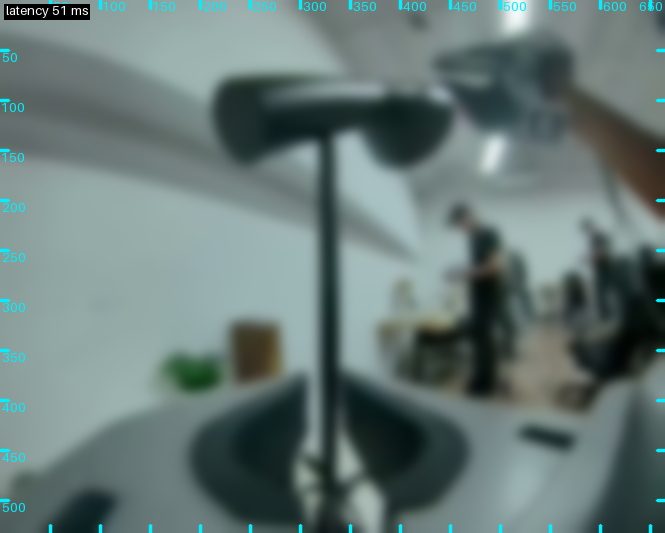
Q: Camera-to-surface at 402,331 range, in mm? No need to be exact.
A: 2567
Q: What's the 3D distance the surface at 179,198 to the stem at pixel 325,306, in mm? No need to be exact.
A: 542
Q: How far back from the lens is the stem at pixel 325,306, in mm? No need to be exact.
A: 121
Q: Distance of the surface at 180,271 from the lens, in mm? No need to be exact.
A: 429
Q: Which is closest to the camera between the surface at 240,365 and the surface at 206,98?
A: surface at 206,98
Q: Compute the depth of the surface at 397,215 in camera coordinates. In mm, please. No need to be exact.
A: 2114
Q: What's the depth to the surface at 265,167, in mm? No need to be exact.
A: 666
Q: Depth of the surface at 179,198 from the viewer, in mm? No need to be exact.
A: 436
